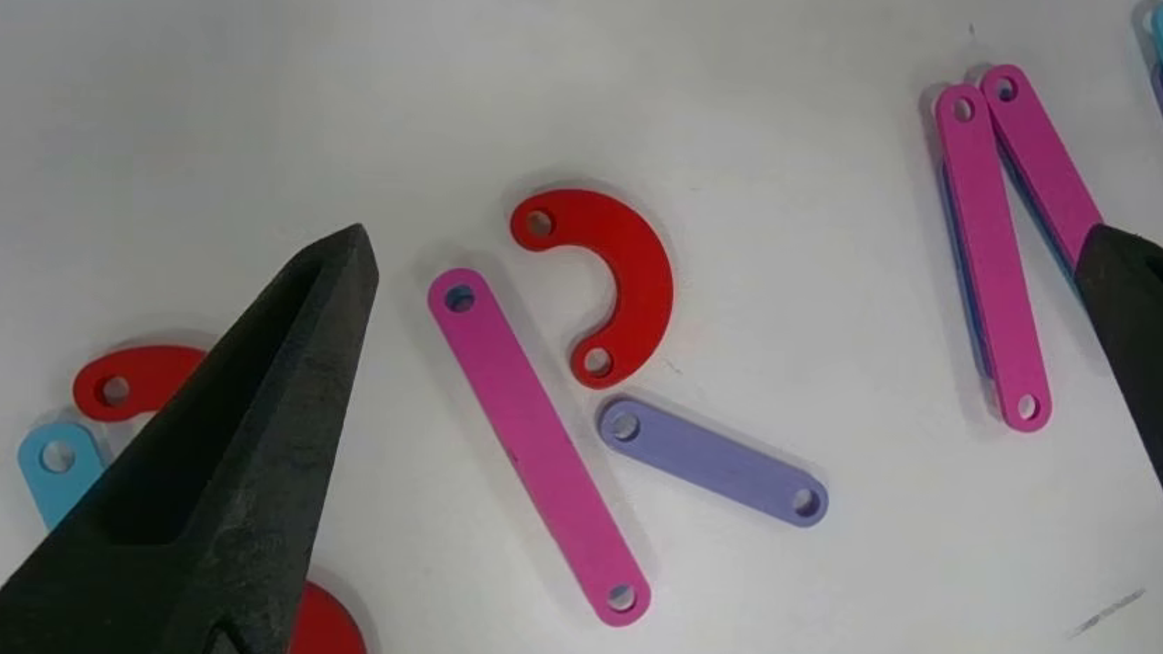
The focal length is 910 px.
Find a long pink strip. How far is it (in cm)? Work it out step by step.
Position in the image: (968, 134)
Endpoints: (954, 86), (1027, 431)
Span in pixels = sqrt((1027 - 954)^2 + (431 - 86)^2) = 353 px
True span ≈ 13.0 cm
Depth = focal length * true span / span in pixels = 910 * 13.0 / 353 = 33.5 cm
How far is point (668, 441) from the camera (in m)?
0.31
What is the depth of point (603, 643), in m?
0.31
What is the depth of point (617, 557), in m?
0.30
